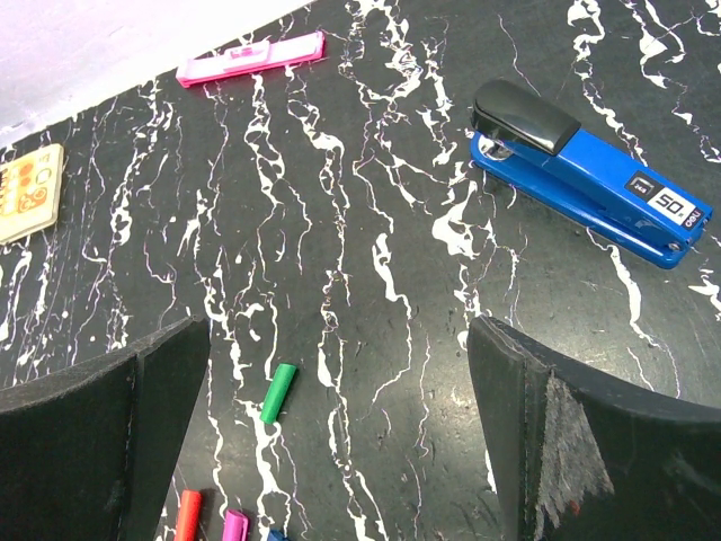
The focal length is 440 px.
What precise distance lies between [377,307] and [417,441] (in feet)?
0.297

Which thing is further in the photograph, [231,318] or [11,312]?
[11,312]

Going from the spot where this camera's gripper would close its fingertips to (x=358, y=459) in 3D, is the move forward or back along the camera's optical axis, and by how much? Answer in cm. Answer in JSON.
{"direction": "forward", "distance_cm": 12.8}

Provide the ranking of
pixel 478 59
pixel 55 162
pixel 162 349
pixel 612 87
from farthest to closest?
pixel 55 162 > pixel 478 59 > pixel 612 87 > pixel 162 349

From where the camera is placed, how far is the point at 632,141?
0.286 m

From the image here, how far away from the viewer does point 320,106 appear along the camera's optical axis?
388mm

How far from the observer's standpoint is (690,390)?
0.762ft

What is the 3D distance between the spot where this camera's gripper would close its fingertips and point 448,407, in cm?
15.0

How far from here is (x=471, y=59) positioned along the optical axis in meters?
0.350

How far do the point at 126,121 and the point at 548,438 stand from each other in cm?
52.3

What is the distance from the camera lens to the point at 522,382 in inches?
4.04

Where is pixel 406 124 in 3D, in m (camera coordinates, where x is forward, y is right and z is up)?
(0.350, 0.035, 0.119)

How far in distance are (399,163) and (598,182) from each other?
145 millimetres

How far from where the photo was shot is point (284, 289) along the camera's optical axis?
0.337m

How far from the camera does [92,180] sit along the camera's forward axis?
460 mm

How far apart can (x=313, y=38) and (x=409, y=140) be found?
15.4 centimetres

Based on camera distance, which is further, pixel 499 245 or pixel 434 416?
pixel 499 245

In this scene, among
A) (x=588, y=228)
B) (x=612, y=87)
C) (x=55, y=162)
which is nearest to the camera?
(x=588, y=228)

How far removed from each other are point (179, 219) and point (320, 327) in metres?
0.181

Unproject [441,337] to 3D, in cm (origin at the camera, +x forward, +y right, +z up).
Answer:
(28.6, 5.1, -4.0)

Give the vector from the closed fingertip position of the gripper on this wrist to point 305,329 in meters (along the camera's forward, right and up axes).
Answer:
(0.171, -0.032, -0.023)

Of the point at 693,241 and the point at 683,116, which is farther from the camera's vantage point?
the point at 683,116

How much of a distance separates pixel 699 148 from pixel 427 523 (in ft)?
0.918

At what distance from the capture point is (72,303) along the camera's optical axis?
0.409 metres

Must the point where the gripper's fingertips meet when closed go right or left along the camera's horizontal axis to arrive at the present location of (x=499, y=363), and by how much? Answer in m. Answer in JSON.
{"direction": "right", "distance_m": 0.045}

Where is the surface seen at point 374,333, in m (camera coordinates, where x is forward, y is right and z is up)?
(0.302, 0.009, -0.040)

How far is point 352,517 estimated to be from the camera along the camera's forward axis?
0.268m
